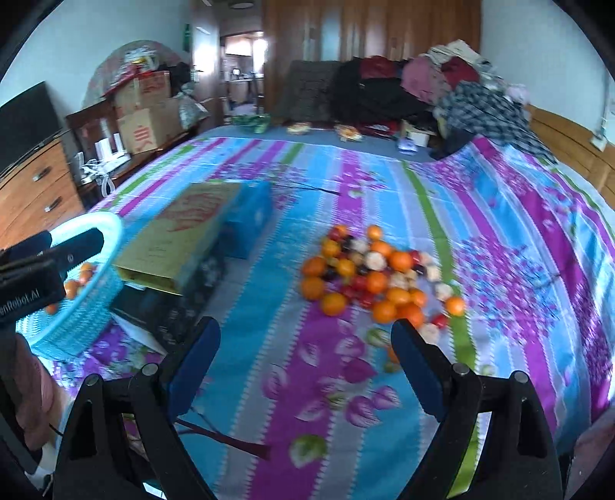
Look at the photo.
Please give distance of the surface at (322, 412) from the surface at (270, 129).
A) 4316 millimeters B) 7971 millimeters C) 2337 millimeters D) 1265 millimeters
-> D)
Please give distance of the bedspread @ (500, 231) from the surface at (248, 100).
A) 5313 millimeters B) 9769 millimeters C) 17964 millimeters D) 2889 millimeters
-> A)
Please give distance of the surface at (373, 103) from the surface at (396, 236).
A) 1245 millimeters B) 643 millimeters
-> A)
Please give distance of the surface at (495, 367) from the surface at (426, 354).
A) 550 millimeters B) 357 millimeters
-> B)
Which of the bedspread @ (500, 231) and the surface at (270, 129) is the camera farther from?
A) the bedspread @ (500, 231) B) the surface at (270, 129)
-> B)
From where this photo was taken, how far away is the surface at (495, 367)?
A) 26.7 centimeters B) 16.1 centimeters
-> A)
